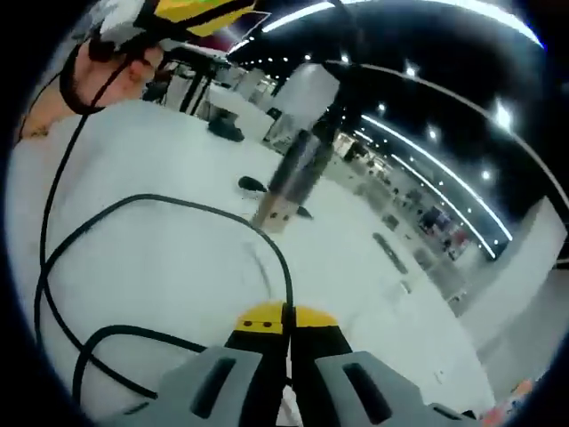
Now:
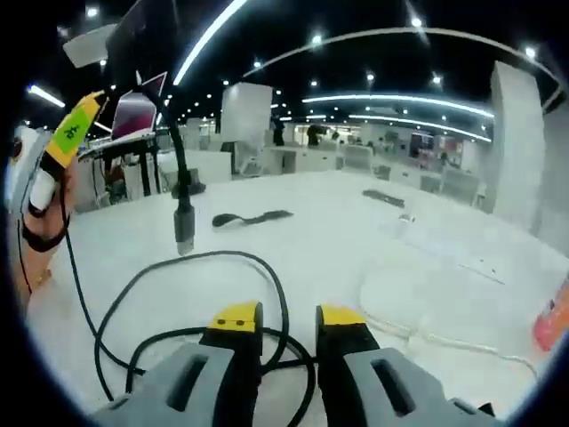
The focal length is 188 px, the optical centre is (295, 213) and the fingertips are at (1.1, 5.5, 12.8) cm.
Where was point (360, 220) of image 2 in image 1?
[366, 261]
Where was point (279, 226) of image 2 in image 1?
[299, 224]
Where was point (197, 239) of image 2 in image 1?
[218, 190]
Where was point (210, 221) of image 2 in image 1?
[236, 179]
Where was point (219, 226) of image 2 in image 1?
[245, 189]
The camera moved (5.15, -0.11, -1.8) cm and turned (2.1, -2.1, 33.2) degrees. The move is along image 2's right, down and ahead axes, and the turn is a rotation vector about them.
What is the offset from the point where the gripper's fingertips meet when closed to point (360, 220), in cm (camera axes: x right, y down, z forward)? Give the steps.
Match in image 1: (366, 261)
Lens distortion: too large to triangulate
Depth by eye ~ 33.3 cm
Right of the camera ~ 11.9 cm
Down from the camera ~ 1.1 cm
Offset = (right, down, depth) - fingertips = (11.9, 1.1, 33.3) - (1.1, 5.5, 12.8) = (10.8, -4.4, 20.5) cm
Would closing now pinch that exact spot? no
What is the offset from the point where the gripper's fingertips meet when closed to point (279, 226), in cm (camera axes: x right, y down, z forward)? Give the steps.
Match in image 1: (299, 224)
Lens distortion: small
Without the rotation = (299, 224) rotated by (-2.1, 2.1, -33.2) degrees = (313, 225)
Parallax in x = 313 - 279 = 34 px
Pixels from centre = 313 - 295 = 18 px
Depth = (focal length * move right - pixels from centre * move ahead) / parallax = (188 * 5.15 - 18 * (-1.8)) / 34 = (968.2 - (-32.4)) / 34 = 1000.6 / 34 = 29.4 cm
Right of the camera = (x - centre x) * depth / focal length = (279 - 295) * 29.4 / 188 = -2.5 cm
Down from the camera = (y - centre y) * depth / focal length = (226 - 213) * 29.4 / 188 = 2.0 cm
Offset = (right, down, depth) - fingertips = (-2.5, 2.0, 29.4) - (1.1, 5.5, 12.8) = (-3.6, -3.5, 16.6) cm
Would closing now pinch that exact spot? no
